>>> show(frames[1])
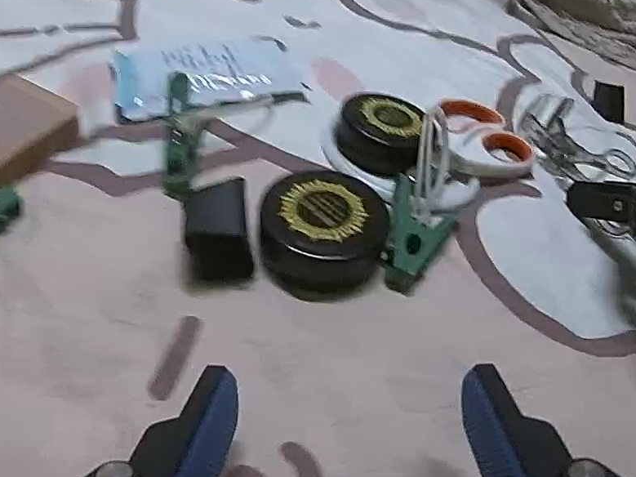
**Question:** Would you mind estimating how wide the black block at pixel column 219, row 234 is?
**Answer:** 22 mm

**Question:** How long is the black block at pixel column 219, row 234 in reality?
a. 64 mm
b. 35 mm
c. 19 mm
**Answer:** b

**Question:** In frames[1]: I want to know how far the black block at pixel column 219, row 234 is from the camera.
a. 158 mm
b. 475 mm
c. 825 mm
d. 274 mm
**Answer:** a

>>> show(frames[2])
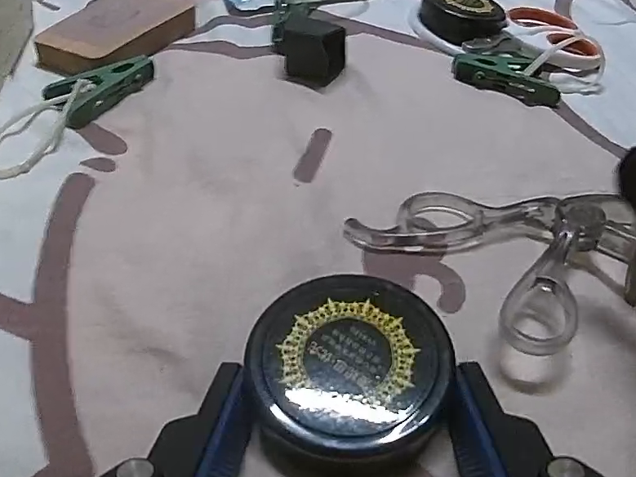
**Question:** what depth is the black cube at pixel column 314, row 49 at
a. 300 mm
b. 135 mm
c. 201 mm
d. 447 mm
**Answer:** c

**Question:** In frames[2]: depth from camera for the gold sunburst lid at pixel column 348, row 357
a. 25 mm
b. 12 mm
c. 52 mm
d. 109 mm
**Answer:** d

